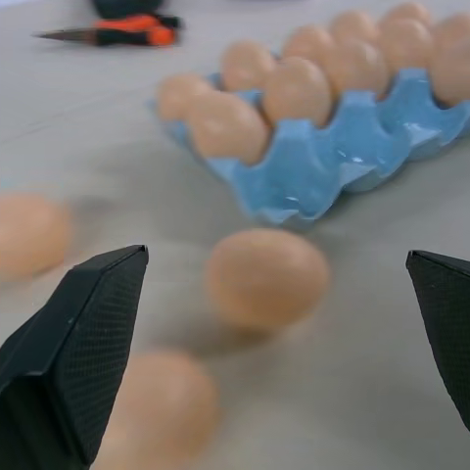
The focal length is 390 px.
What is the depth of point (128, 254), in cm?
9.2
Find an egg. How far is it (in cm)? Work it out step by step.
Pixel: (265, 276)
Opposite edges: (267, 229), (267, 330)
Size in pixels = 330 - 229 = 101 px
Actual size: about 3.8 cm
Distance = focal length * actual size / size in pixels = 390 * 3.8 / 101 = 14.7 cm
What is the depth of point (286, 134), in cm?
19.4
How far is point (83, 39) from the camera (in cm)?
43.8
